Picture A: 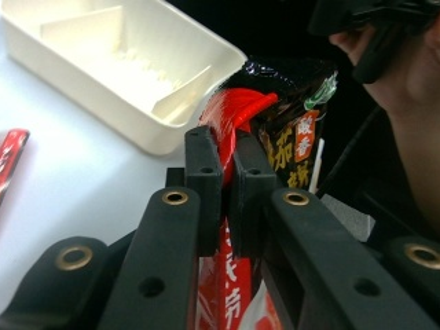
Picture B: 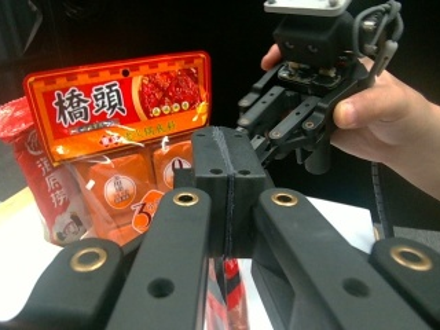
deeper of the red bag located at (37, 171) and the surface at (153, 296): The red bag located at (37, 171)
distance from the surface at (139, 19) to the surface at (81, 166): 97.1 cm
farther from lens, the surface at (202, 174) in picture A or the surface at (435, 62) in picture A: The surface at (435, 62) in picture A
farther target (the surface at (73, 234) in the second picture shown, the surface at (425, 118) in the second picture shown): The surface at (73, 234) in the second picture shown
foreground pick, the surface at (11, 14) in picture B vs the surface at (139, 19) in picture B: The surface at (139, 19) in picture B
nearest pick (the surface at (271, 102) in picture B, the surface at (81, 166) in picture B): The surface at (271, 102) in picture B
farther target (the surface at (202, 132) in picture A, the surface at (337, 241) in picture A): The surface at (202, 132) in picture A
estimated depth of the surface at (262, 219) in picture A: 8.2 cm
